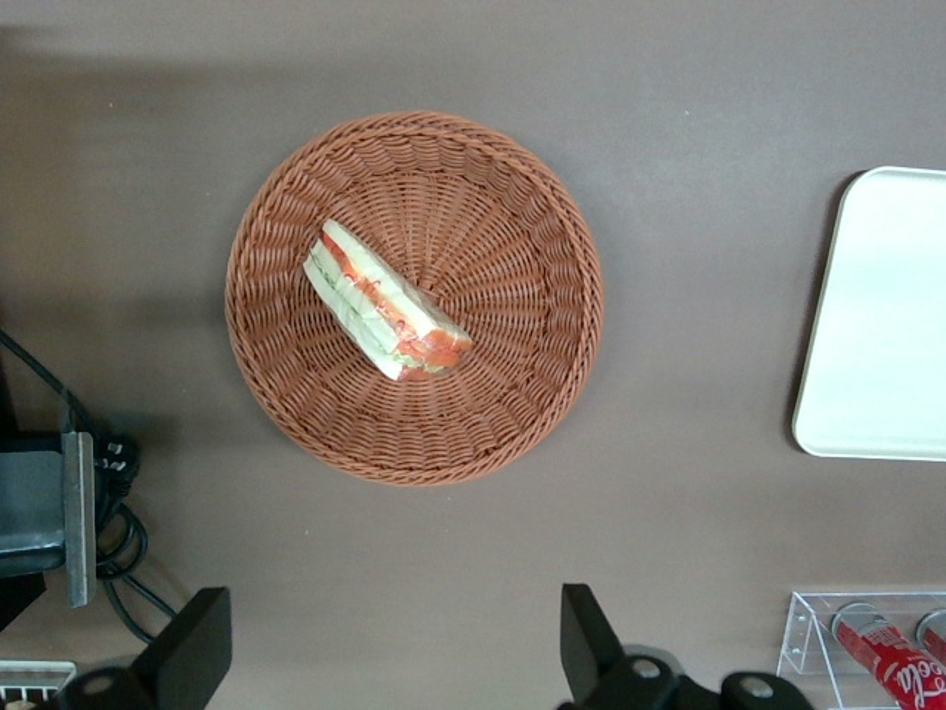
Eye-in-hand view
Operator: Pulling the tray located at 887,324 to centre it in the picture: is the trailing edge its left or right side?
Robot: right
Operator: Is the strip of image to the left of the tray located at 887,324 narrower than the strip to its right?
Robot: no
